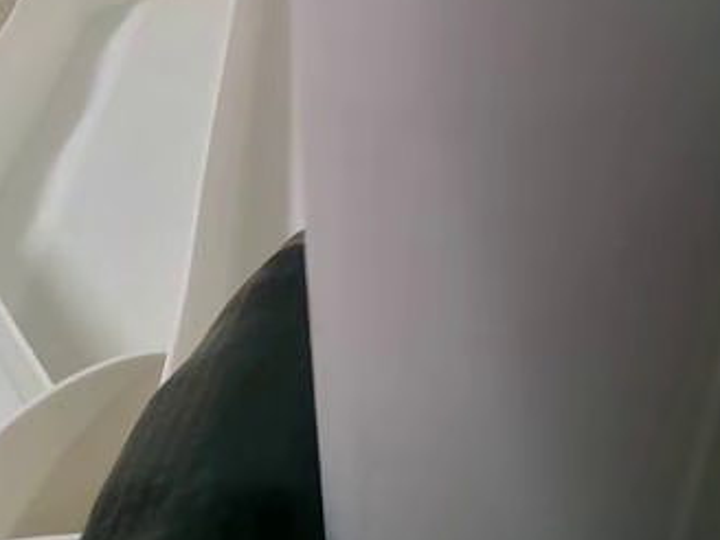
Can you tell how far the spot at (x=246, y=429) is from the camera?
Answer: Roughly 6.3 cm from the viewpoint.
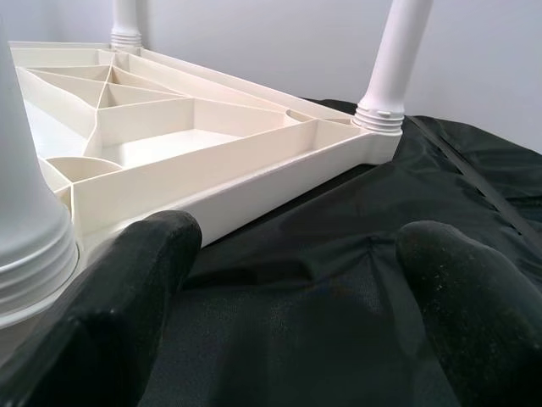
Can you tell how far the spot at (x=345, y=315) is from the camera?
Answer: Roughly 16.4 cm from the viewpoint.
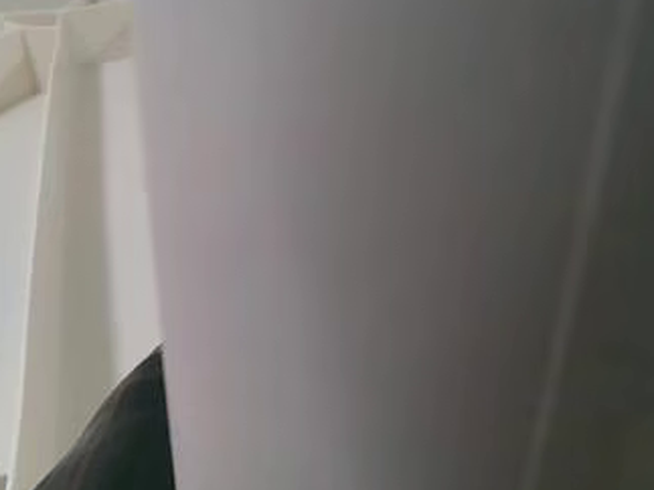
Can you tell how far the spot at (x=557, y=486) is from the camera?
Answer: Roughly 5.1 cm from the viewpoint.
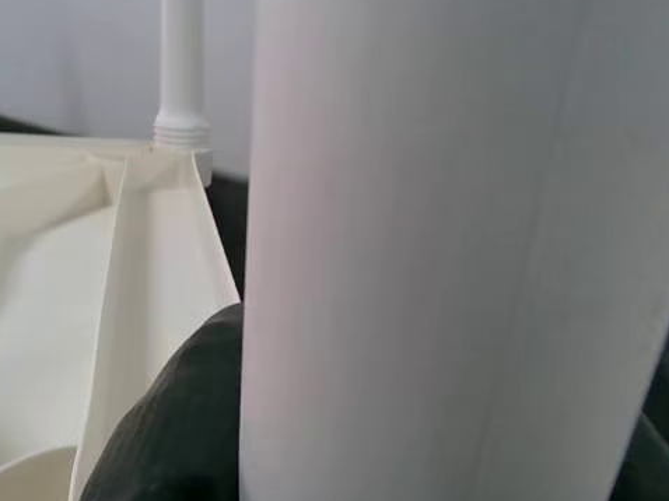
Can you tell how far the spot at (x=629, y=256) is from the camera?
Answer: Roughly 5.0 cm from the viewpoint.
